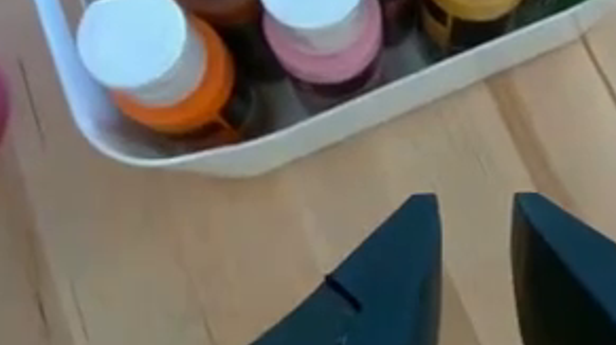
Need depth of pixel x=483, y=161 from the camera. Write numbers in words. twenty-six centimetres
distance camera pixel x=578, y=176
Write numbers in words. twenty-six centimetres
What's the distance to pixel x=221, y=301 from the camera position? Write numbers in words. twenty-seven centimetres
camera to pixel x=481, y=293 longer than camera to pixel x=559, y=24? yes
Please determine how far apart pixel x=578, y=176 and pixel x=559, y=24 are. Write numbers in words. seven centimetres
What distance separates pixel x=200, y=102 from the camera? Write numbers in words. nineteen centimetres
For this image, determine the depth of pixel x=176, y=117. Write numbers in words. nineteen centimetres
